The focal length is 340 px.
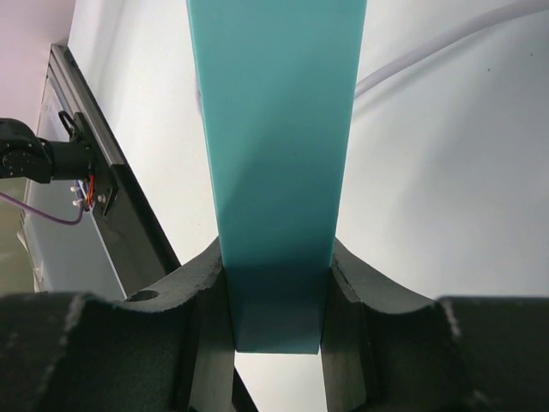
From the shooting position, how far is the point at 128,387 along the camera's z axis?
0.145 feet

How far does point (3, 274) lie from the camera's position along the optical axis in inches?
40.33

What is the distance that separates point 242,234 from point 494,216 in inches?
6.22

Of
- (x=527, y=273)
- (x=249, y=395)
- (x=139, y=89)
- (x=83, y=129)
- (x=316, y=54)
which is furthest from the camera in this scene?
(x=83, y=129)

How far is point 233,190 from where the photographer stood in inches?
3.43

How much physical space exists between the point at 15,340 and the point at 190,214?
0.367m

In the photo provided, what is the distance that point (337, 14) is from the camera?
0.213 feet

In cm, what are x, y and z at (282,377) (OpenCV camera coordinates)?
(0.4, 15.5, 30.6)

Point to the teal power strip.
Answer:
(279,172)

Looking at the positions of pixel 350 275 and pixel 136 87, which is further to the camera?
pixel 136 87

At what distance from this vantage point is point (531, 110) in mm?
170

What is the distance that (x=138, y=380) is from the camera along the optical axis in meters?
0.047

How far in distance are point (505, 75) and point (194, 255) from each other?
33.2 centimetres

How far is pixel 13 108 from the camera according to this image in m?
0.744

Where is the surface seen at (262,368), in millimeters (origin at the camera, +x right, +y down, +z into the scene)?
(-16, 156, 325)

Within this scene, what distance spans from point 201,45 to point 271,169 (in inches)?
1.24

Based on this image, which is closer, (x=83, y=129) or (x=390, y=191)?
(x=390, y=191)

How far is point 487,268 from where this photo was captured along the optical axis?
18.8cm
